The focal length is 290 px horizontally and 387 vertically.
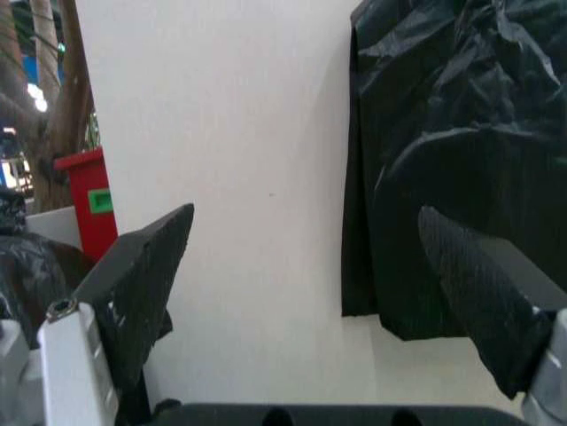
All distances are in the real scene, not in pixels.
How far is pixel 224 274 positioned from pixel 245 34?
30.3 cm

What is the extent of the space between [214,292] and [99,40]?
1.176 ft

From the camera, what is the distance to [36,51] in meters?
0.787

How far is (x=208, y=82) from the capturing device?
0.460 meters

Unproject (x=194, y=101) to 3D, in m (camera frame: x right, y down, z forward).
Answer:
(-0.141, -0.140, 0.464)

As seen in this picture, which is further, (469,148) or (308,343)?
(308,343)

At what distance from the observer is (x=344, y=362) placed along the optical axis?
547mm

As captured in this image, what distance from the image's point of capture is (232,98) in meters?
0.465

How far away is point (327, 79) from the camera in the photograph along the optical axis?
1.516 feet

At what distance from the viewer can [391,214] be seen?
43.5cm

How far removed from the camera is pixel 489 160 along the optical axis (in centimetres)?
40.4

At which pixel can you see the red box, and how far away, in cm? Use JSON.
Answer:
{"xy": [89, 200], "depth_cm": 63.1}

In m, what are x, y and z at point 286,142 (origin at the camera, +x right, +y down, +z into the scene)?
(0.009, -0.092, 0.478)

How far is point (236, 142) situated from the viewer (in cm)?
47.7

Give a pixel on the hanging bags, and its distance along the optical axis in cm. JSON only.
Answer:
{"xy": [461, 160], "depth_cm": 41.3}

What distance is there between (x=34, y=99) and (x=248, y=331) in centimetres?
77.5

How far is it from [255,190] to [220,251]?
0.103 metres

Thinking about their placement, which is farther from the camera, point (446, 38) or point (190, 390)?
point (190, 390)

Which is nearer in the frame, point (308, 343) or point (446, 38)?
point (446, 38)
